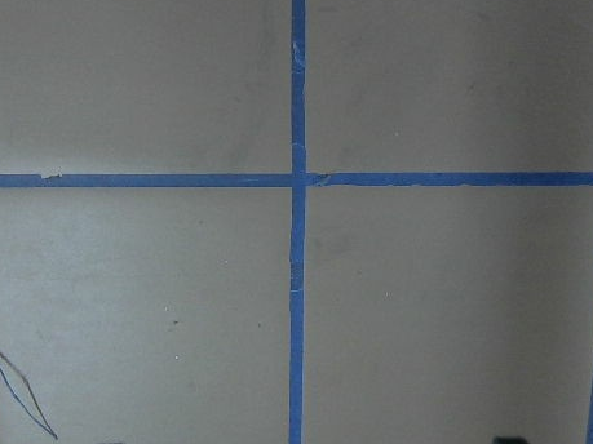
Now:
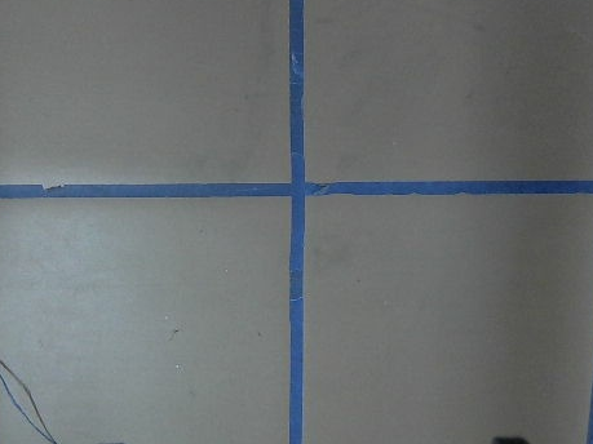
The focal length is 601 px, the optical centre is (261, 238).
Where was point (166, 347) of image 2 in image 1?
[165, 339]
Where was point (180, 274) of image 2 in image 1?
[179, 265]
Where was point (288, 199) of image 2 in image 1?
[289, 190]
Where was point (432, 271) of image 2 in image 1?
[433, 263]
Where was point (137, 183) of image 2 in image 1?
[137, 173]
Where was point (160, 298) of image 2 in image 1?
[160, 289]
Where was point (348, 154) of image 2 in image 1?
[349, 144]
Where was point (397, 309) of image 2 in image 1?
[398, 300]
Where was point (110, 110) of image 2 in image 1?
[109, 99]
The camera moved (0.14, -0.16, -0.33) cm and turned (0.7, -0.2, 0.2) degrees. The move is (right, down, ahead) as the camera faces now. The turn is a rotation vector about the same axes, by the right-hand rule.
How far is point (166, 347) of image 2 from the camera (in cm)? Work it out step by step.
Match in image 1: (165, 339)
Lens distortion: small
Corrected for the turn = (165, 339) rotated by (-0.7, 0.2, -0.2) degrees = (167, 347)
Disparity in x = 167 - 166 = 1 px, too small to triangulate
Depth ≈ 47.0 cm
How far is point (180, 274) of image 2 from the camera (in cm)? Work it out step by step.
Match in image 1: (179, 265)
Lens distortion: small
Corrected for the turn = (179, 265) rotated by (-0.7, 0.2, -0.2) degrees = (181, 273)
Disparity in x = 181 - 180 = 1 px, too small to triangulate
Depth ≈ 46.0 cm
